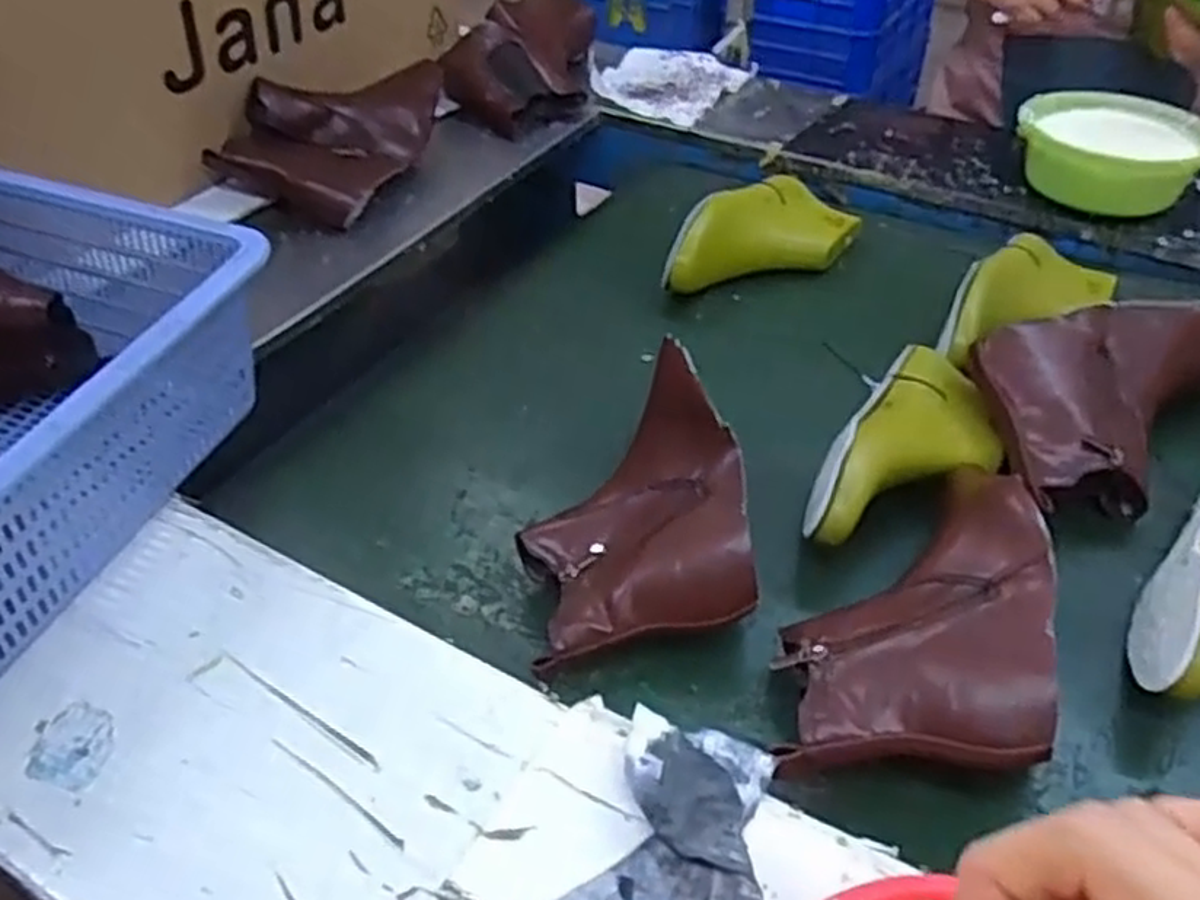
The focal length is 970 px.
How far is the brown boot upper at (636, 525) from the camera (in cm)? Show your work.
Edges: (667, 336), (667, 632)
True size ≈ 20.9 cm
Apparent size = 632 − 336 = 296 px
Distance from the camera = focal length × true size ÷ apparent size = 970 × 20.9 ÷ 296 = 68.5 cm
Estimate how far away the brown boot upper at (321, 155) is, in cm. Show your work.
Edges: (203, 150), (423, 150)
True size ≈ 24.4 cm
Apparent size = 423 − 203 = 220 px
Distance from the camera = focal length × true size ÷ apparent size = 970 × 24.4 ÷ 220 = 107.6 cm
